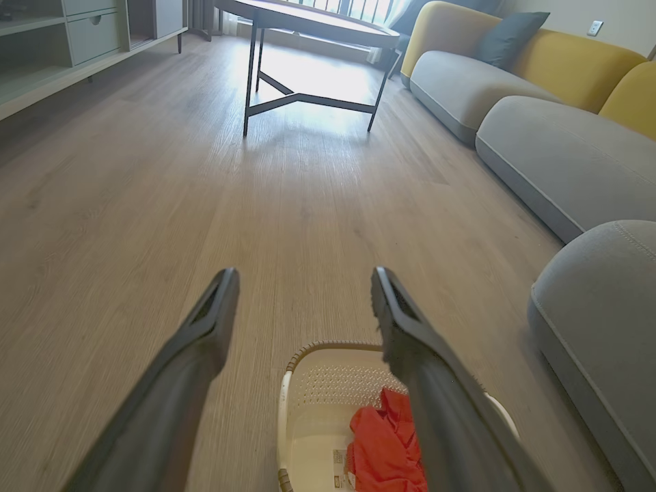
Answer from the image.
| distance camera to the spot at pixel column 270, row 193 | 110.1 cm |
| the spot at pixel column 83, row 425 → the spot at pixel column 408, row 139 length | 177.6 cm |
| nearest to cam (the spot at pixel column 595, row 383|the spot at pixel column 558, row 68) | the spot at pixel column 595, row 383 |
| the spot at pixel column 408, row 139 vs the spot at pixel column 83, row 425 farther | the spot at pixel column 408, row 139 |
| depth of the spot at pixel column 87, row 154 | 105.0 cm |
| the spot at pixel column 337, row 139 camera depth | 160.1 cm |
